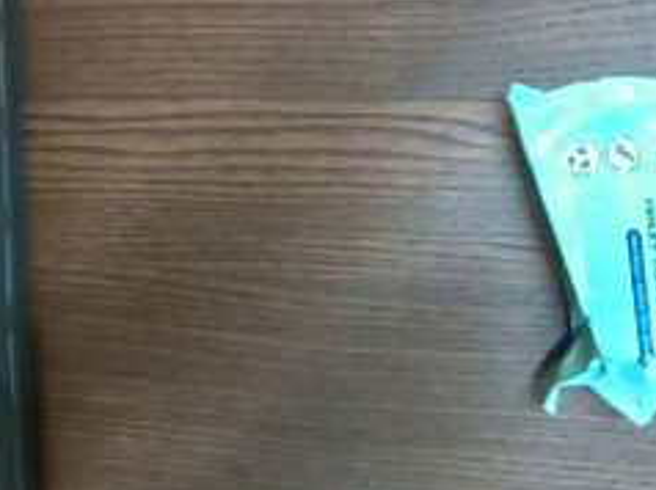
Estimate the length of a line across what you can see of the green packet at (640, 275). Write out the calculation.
True size ≈ 12.2 cm
Edge pixels: (627, 77), (650, 420)
Size in pixels = √((650 - 627)² + (420 - 77)²) = 344 px
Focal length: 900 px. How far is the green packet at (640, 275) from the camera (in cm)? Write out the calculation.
Distance = focal length · true size / size in pixels = 900 · 12.2 / 344 = 31.9 cm
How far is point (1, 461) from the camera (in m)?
0.328
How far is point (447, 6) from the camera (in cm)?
35.5
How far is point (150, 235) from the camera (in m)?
0.370
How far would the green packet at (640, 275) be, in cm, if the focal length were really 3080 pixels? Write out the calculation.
Distance = focal length · true size / size in pixels = 3080 · 12.2 / 344 = 109.2 cm
